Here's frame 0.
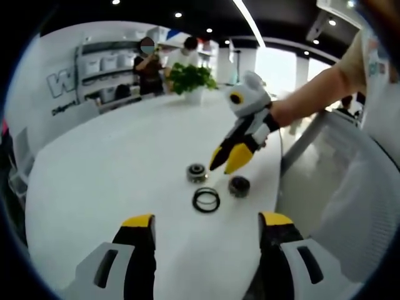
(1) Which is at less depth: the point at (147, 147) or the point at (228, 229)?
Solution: point at (228, 229)
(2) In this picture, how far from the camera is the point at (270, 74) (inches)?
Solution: 156.8
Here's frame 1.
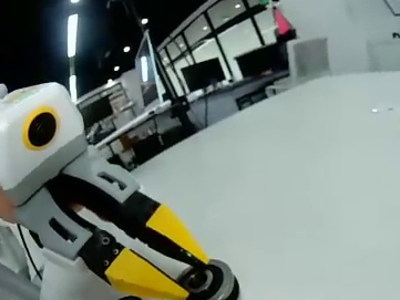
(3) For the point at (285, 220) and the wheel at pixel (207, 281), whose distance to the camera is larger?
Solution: point at (285, 220)
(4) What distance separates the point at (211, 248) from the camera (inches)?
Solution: 7.2
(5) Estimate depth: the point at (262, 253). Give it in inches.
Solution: 6.0
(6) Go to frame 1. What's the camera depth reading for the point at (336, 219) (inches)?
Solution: 5.9
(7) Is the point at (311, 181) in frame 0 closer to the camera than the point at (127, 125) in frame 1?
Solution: nope
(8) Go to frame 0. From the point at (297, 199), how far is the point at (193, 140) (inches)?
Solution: 52.8
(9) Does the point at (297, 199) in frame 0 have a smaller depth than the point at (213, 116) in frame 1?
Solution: yep
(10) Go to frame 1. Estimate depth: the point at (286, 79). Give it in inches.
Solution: 74.4
